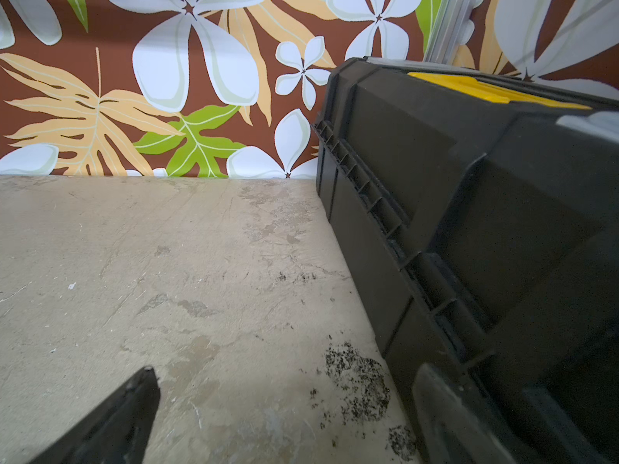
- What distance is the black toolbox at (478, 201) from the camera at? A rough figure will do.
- About 13 cm.
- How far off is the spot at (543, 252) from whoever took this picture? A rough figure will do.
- About 11 cm.
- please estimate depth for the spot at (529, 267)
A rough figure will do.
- About 11 cm.
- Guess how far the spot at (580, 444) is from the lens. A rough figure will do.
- About 9 cm.
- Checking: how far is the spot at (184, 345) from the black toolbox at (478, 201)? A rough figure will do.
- About 22 cm.
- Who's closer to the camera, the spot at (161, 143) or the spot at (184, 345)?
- The spot at (184, 345).
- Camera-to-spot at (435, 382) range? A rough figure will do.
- About 9 cm.
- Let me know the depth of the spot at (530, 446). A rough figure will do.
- About 10 cm.
